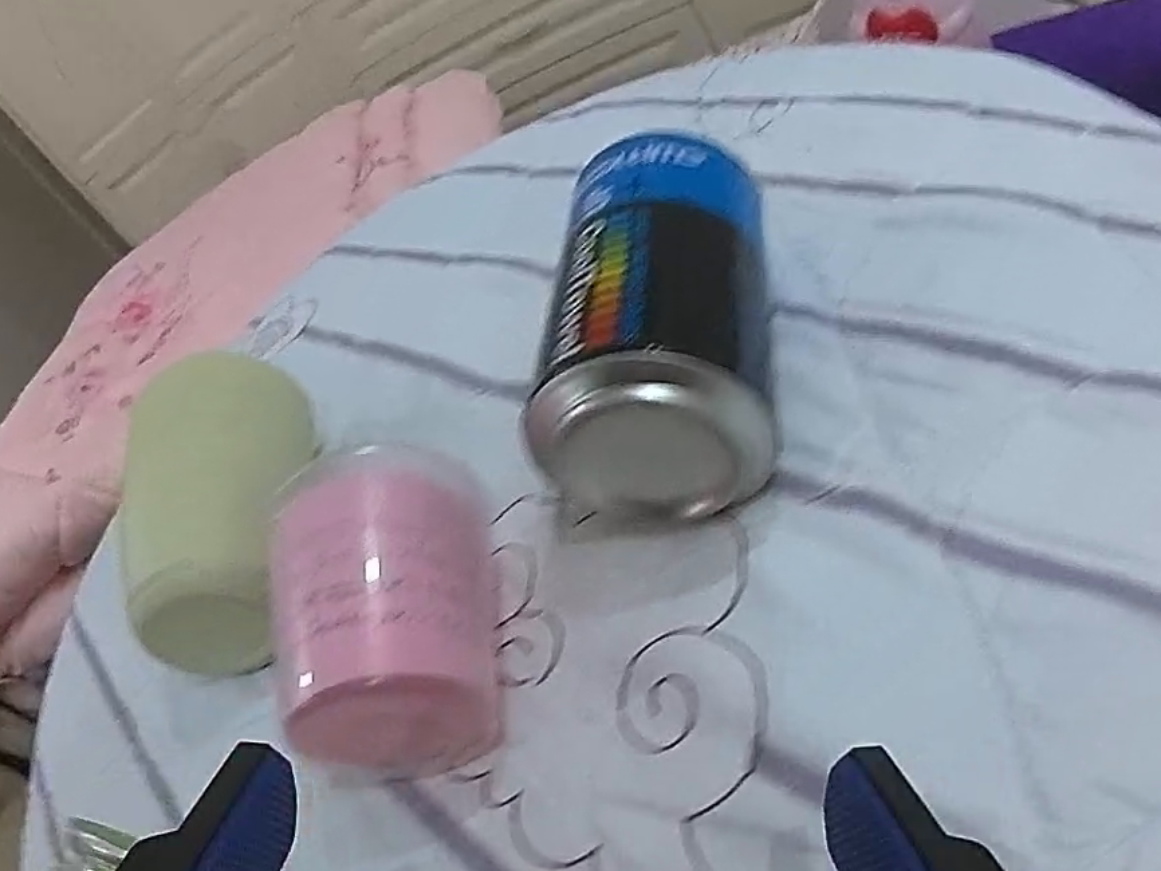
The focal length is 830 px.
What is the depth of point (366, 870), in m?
0.205
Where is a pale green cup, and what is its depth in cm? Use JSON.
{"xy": [201, 517], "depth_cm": 25.0}
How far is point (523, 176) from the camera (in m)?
0.395
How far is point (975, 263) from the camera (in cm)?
21.8
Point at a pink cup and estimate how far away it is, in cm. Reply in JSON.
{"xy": [389, 618], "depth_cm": 18.6}
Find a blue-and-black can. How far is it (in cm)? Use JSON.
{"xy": [657, 323], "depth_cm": 18.5}
